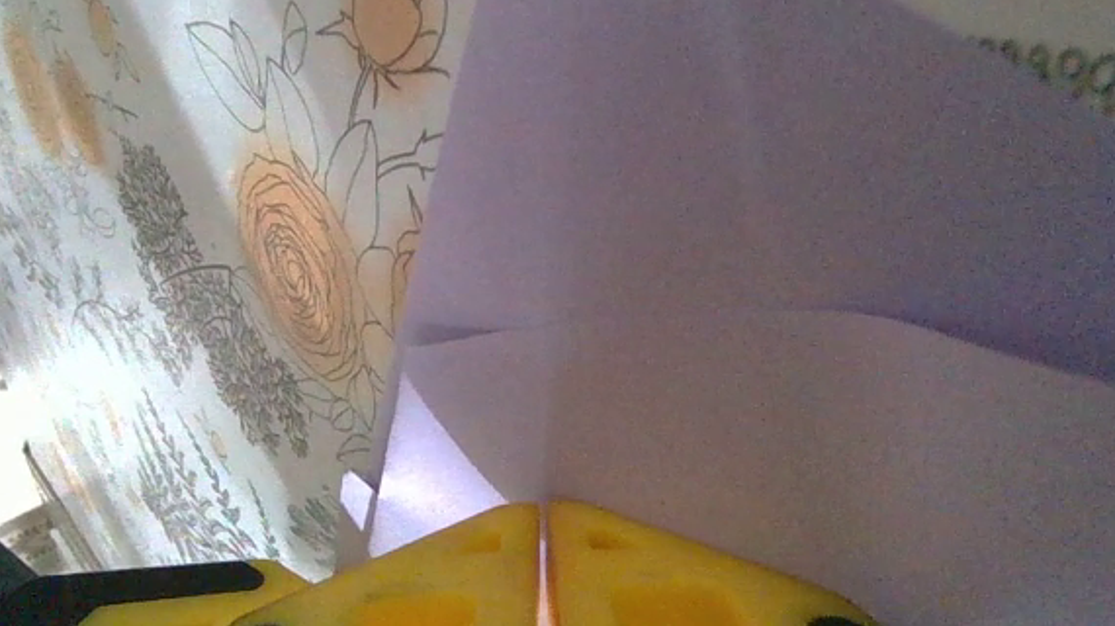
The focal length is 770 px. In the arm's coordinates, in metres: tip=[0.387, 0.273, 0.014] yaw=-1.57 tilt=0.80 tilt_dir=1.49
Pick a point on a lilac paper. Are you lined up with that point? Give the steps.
Lilac paper: pixel (699, 120)
Spot straight below the gripper: (557, 530)
Offset right in the image ≈ 0.018 m
Offset up in the image ≈ 0.054 m
Image right, in the arm's axes = (cos(yaw), sin(yaw)) = (cos(-1.57), sin(-1.57)) = (0.001, -1.000)
Image up, in the arm's axes = (-sin(yaw), cos(yaw)) = (1.000, 0.001)
Move = offset right × image right + offset up × image up = 0.018 × (0.001, -1.000) + 0.054 × (1.000, 0.001) = (0.054, -0.018) m
Goal = tip + move = (0.387, 0.273) + (0.054, -0.018) = (0.441, 0.255) m
Length of the move = √(0.054² + (-0.018)²) = 0.057 m
Lined up (within 0.02 m)? 0.057 ≥ 0.02, so no
